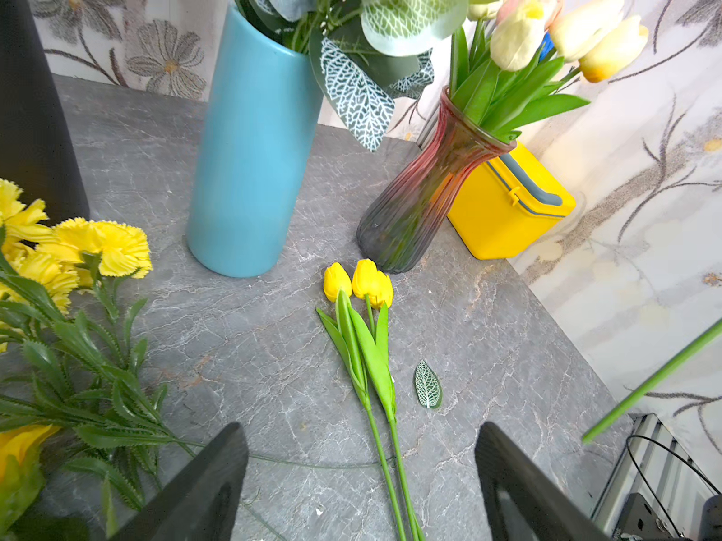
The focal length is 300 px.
Find which of the spot at pixel 112,66 and the spot at pixel 338,20 lies farther from the camera. Reply in plain English.
=> It's the spot at pixel 112,66.
distance camera the spot at pixel 122,298
Measure in centimeters. Reply in plain English.
=> The spot at pixel 122,298 sits about 25.6 cm away.
Depth-wise, the spot at pixel 544,50 or the spot at pixel 340,84: which comes first? Reply in plain English.
=> Closer: the spot at pixel 340,84
Is the distance from the camera to the spot at pixel 424,268 smaller than the distance from the camera to the spot at pixel 132,472?
=> nope
